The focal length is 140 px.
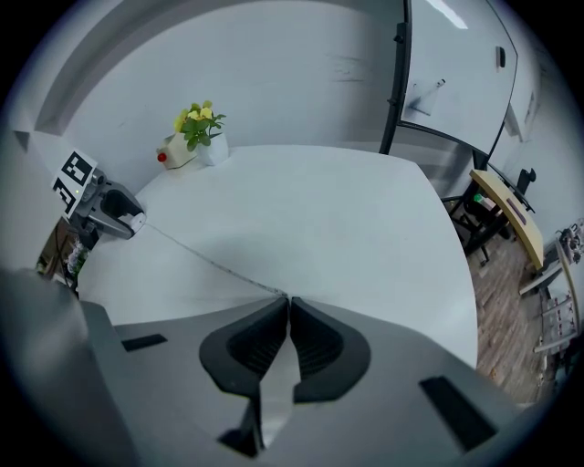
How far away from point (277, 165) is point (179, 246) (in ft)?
0.75

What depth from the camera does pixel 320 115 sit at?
1.726 feet

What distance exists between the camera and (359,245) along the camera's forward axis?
5.52 inches

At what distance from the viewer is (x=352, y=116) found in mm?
539

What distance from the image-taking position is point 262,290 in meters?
0.12

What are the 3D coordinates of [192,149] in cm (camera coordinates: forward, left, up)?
(23.5, 22.3, 18.1)

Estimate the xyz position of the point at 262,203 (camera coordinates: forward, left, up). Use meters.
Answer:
(0.194, 0.045, 0.040)

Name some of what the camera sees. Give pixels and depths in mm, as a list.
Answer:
- tape (205, 257): 145 mm

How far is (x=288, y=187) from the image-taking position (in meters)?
0.21

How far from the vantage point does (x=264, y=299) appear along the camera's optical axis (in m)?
0.12

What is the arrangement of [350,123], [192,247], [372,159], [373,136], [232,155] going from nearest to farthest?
[192,247] → [372,159] → [232,155] → [350,123] → [373,136]

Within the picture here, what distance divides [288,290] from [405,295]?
112mm

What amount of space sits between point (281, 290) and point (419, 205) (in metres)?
0.24

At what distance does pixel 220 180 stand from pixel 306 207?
197 millimetres

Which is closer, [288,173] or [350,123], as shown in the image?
[288,173]

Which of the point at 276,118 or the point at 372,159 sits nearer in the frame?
the point at 372,159

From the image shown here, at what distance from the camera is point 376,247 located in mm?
137

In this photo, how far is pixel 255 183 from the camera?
9.02 inches
